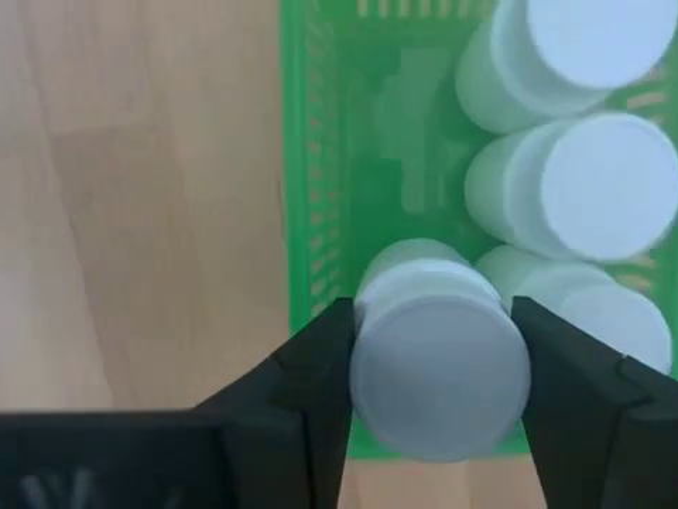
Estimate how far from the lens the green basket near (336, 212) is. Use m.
0.175 metres
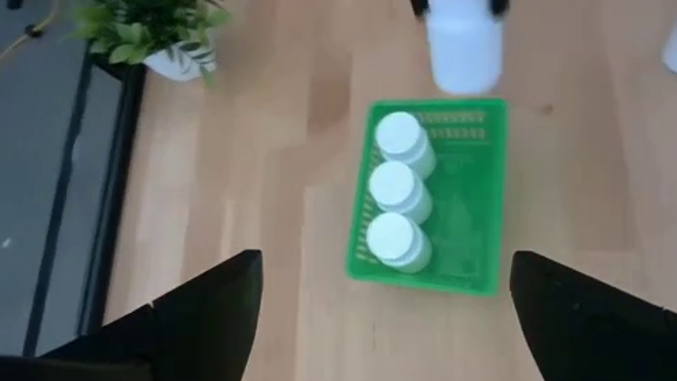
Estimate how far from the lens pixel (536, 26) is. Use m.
0.414 metres
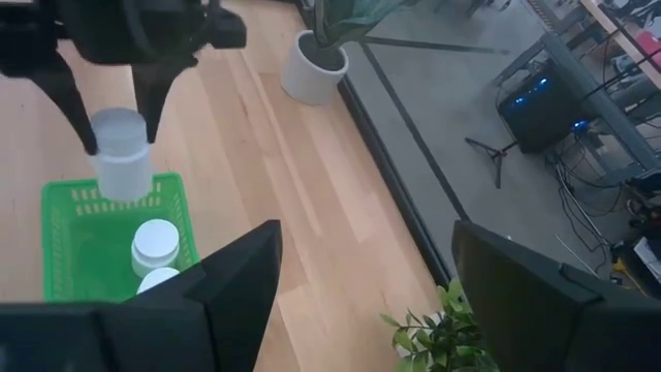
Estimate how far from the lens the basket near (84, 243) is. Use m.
0.329 metres
